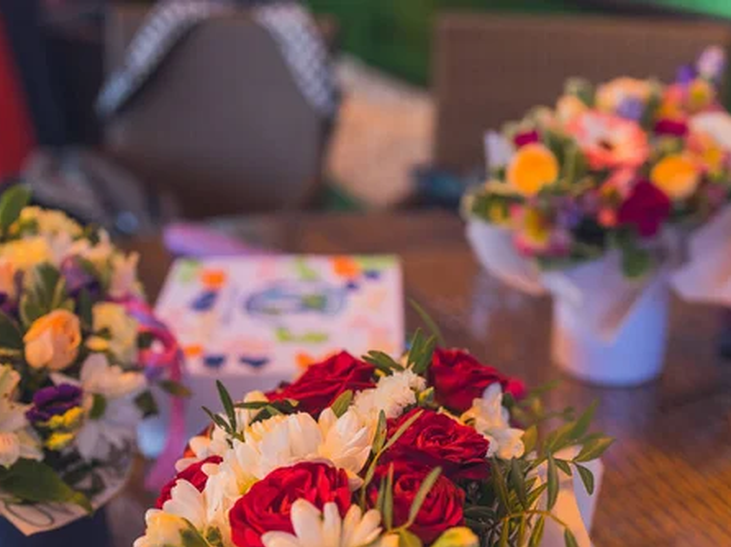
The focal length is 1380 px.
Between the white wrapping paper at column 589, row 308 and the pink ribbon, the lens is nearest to the pink ribbon.
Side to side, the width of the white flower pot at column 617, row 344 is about 103 mm.
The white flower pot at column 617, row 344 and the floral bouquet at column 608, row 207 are 144 mm apart.
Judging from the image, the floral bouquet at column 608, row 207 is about 290 mm long.
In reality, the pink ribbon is 24 mm wide.
